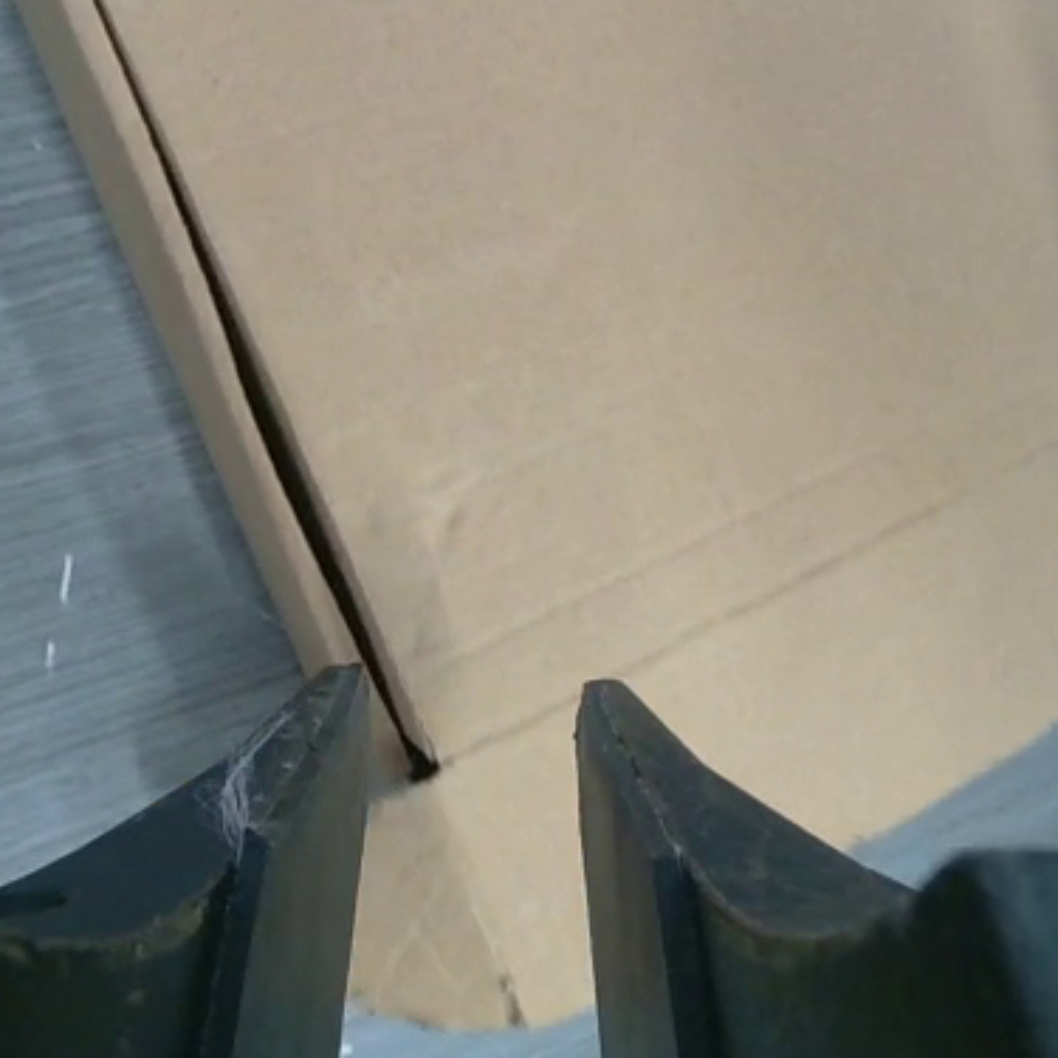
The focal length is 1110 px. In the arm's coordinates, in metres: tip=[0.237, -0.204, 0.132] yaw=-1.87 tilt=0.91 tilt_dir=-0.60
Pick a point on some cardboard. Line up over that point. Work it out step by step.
Cardboard: pixel (743, 297)
Going straight down, the gripper lands at: (359, 645)
Error right in the picture ≈ 0.076 m
Error up in the picture ≈ 0.066 m
Picture right, in the arm's axes = (cos(yaw), sin(yaw)) = (cos(-1.87), sin(-1.87)) = (-0.295, -0.956)
Picture up, in the arm's axes = (-sin(yaw), cos(yaw)) = (0.956, -0.295)
Move = error right · picture right + error up · picture up = 0.076 · (-0.295, -0.956) + 0.066 · (0.956, -0.295) = (0.041, -0.092) m
Target = tip + move = (0.237, -0.204) + (0.041, -0.092) = (0.278, -0.296) m
Distance to move = √(0.041² + (-0.092)²) = 0.101 m
Lined up already (within 0.02 m)? 0.101 ≥ 0.02, so no
